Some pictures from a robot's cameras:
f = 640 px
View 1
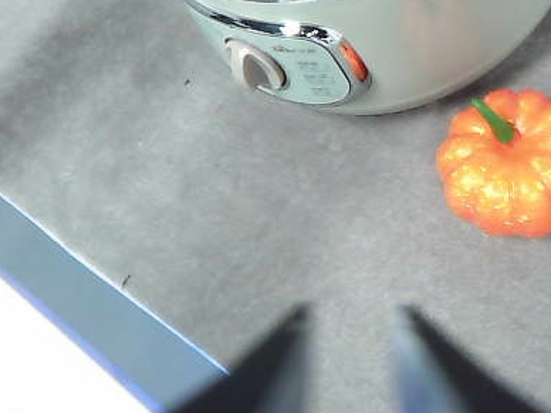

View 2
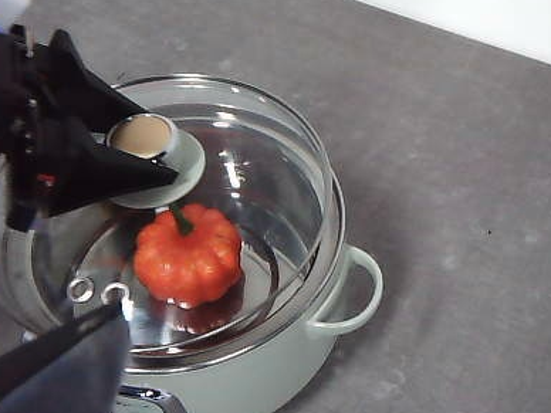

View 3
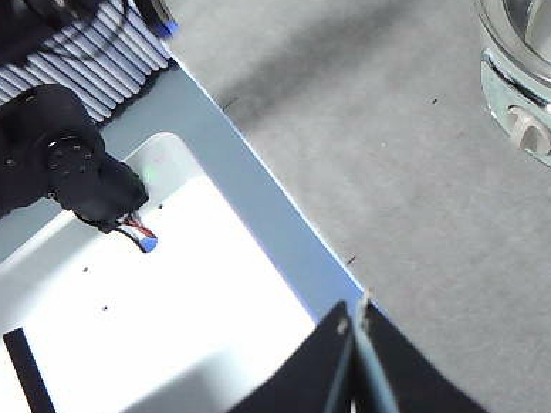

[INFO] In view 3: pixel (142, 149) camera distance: 66cm
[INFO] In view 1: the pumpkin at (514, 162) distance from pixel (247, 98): 22cm
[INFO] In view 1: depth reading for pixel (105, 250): 48cm
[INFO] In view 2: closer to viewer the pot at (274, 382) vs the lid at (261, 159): the pot
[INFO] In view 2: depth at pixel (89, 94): 43cm
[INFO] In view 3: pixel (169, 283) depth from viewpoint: 58cm
